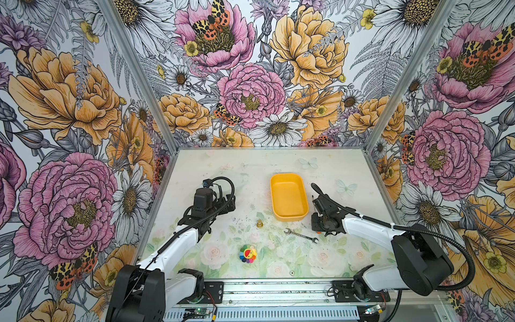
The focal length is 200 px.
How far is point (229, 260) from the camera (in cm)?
83.4
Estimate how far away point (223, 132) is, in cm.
119.4
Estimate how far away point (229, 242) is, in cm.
87.7
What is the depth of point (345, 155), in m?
1.223
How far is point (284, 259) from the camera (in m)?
0.834
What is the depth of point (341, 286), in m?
0.759
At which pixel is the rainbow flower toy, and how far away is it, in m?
(248, 253), 0.833 m
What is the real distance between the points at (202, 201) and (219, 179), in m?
0.121
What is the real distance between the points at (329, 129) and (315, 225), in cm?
60.5
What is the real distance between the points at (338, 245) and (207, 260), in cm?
55.2
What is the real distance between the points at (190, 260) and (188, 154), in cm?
63.0
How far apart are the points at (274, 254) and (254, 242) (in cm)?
9.5
